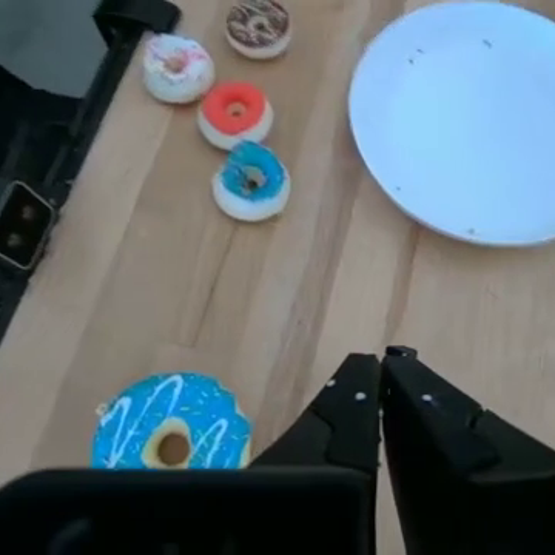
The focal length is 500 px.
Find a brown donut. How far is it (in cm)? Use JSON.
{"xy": [250, 23], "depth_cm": 36.0}
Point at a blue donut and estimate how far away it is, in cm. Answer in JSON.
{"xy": [178, 403], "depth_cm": 26.4}
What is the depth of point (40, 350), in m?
0.30
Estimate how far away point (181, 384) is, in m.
0.27
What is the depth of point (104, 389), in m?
0.29
